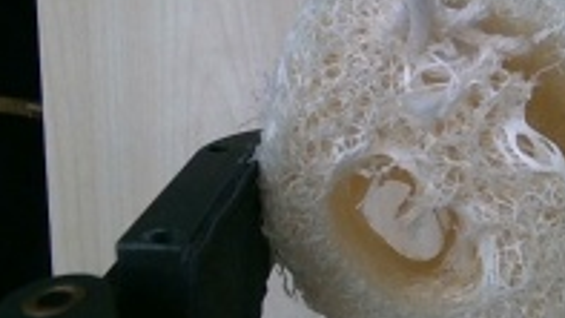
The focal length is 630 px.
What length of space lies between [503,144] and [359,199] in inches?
0.73

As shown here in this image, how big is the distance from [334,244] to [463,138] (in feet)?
0.067

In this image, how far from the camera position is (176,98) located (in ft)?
0.836

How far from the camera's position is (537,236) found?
6.9 centimetres

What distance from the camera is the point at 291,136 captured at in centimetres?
7.6

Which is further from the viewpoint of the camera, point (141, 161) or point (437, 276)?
point (141, 161)

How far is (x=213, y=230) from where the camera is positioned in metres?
0.073

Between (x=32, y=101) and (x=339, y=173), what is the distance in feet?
1.195

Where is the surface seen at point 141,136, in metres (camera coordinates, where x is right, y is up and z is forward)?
(-0.053, 0.009, 0.257)

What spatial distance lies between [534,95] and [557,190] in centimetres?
1.2

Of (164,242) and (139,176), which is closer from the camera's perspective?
(164,242)

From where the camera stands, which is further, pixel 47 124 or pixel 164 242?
pixel 47 124

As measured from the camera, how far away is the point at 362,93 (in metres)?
0.071

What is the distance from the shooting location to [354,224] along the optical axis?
76 millimetres

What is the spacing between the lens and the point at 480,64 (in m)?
0.067

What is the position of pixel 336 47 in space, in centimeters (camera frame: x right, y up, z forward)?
(0.6, 1.3, 7.2)

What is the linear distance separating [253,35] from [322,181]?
7.19 inches

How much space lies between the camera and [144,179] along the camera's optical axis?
0.254 m

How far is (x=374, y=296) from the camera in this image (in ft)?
0.246

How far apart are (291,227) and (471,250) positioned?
23 millimetres

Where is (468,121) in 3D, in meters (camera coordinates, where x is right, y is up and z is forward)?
(0.021, 0.004, 0.069)
